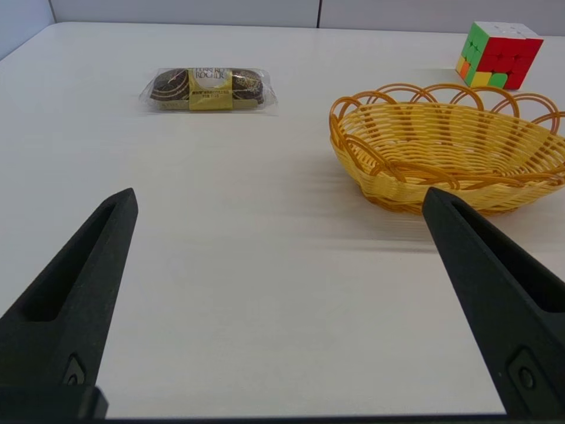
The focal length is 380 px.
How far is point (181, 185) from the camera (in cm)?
28.8
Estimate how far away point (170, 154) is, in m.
0.319
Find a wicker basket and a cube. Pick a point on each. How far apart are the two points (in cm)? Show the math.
Wicker basket: pixel (419, 143), depth ≈ 30.2 cm
Cube: pixel (502, 45), depth ≈ 39.5 cm
Difference in the image plane ≈ 17.7 cm
Depth difference = 39.5 - 30.2 = 9.3 cm
Total distance = √(difference in the image plane² + depth difference²) = √(17.7² + 9.3²) = 20.0 cm
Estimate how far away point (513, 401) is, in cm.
7.9
